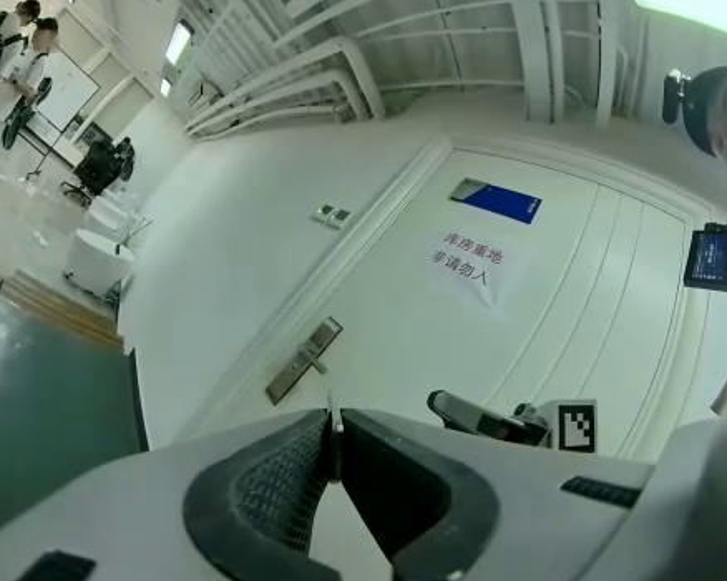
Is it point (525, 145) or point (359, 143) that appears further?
point (359, 143)

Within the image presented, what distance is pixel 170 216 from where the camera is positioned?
2420mm

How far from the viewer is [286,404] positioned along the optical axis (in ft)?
2.377

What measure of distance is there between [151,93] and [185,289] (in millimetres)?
5708

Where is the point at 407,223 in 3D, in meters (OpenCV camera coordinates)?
(0.160, -0.241, 0.887)

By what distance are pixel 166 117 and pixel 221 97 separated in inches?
93.07

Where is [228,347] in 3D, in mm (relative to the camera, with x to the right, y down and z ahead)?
(-559, 242, 939)

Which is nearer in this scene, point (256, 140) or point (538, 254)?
point (538, 254)

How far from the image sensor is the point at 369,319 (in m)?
0.761

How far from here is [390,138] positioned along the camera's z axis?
1209mm

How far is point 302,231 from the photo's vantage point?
3.625 feet

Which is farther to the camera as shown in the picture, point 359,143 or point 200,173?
point 200,173

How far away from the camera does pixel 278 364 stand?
805mm

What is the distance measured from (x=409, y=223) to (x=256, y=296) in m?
0.695

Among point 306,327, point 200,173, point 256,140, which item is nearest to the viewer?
point 306,327

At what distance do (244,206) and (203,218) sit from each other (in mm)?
609

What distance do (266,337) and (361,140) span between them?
118.9 centimetres

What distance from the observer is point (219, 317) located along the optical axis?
3.464ft

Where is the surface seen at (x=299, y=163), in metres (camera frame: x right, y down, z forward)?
(-0.402, -0.833, 1.494)

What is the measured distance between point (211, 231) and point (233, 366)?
46.58 inches

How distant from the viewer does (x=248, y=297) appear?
103.7cm

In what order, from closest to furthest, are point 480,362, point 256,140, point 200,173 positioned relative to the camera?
1. point 480,362
2. point 256,140
3. point 200,173

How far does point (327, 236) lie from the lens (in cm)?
101.7
